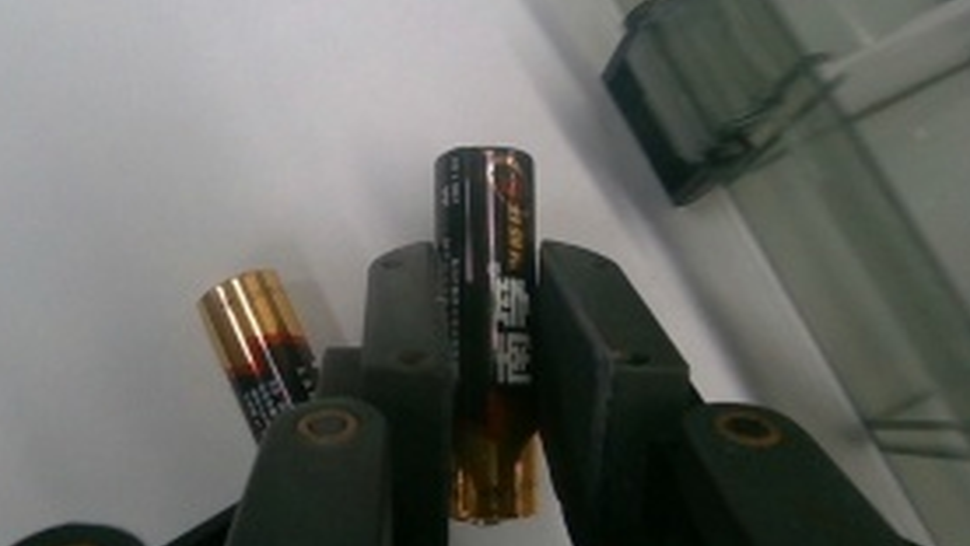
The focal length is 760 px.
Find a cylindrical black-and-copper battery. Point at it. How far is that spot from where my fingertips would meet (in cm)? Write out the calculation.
Where the fingertips would meet: at (475, 320), depth ≈ 11.2 cm
Cylindrical black-and-copper battery: at (485, 176), depth ≈ 9.4 cm
Ahead = object depth − fingertip depth = 9.4 − 11.2 = -1.8 cm
Right of the fingertips ≈ 0.0 cm
Down from the fingertips ≈ -1.9 cm
Straight-line distance = √(ahead² + right² + down²) = √((-1.8)² + 0.0² + (-1.9)²) = 2.6 cm
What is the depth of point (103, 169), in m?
0.141
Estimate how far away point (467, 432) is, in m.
0.092
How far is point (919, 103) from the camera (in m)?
0.131
